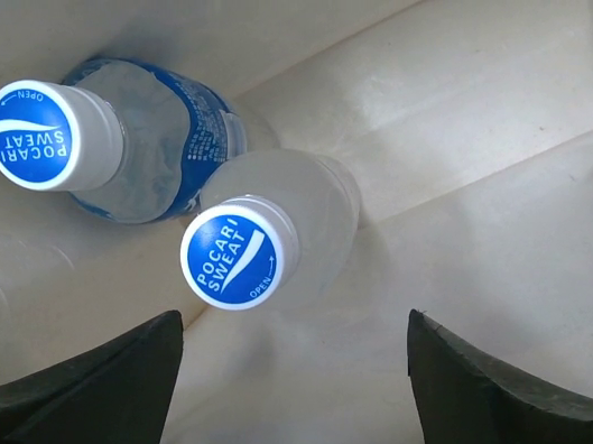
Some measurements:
- Estimate how much forward motion is left before the fingertips draw even with the blue label at (31, 139). Roughly is fine.
- 23 millimetres.
- right shift needed to reach the blue label at (31, 139)? (Y/N)
- N.
